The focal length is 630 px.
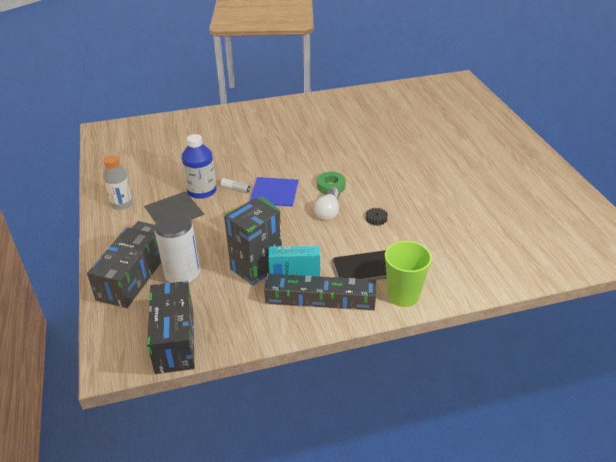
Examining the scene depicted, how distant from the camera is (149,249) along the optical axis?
3.784 feet

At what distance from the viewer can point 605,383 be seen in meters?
1.81

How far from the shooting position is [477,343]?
192.3cm

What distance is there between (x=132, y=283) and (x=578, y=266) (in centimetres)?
82.4

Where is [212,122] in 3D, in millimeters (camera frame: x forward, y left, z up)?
(1616, 243, 279)

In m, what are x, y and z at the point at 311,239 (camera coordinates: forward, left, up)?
(1.256, -0.007, -0.018)

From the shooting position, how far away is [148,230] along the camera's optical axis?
1.25 metres

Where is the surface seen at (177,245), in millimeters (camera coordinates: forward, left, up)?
(1097, 227, -25)

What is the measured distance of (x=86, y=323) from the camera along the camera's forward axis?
109.3 cm

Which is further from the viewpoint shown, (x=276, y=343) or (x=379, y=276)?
(x=379, y=276)

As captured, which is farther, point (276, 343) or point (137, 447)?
point (137, 447)

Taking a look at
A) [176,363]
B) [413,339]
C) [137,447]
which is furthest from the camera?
[413,339]

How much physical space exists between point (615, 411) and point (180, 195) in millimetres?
1310

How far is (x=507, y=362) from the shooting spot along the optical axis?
6.130 feet

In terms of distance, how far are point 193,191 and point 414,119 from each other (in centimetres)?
61.2

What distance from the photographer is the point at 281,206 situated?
1340 millimetres

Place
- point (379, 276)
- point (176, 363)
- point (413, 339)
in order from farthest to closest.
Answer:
point (413, 339), point (379, 276), point (176, 363)

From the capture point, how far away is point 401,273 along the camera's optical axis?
105.1cm

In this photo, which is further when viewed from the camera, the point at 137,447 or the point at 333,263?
the point at 137,447

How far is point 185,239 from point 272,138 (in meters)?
0.53

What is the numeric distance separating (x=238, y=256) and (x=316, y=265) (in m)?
0.14

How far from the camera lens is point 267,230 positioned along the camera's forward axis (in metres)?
1.11

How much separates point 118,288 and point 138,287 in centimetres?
5.9
